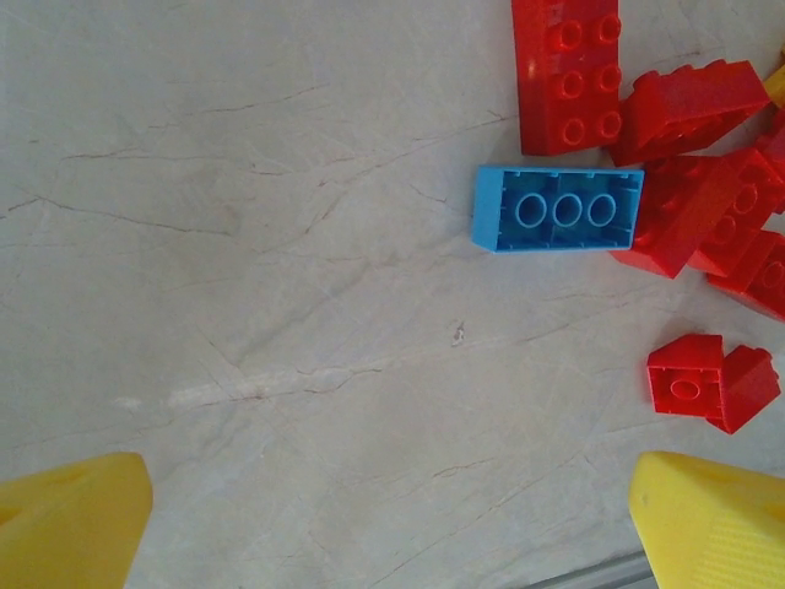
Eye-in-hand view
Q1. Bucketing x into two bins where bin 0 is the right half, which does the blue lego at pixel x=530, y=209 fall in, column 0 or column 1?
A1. column 0

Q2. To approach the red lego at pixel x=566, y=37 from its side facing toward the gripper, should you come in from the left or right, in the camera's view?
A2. left

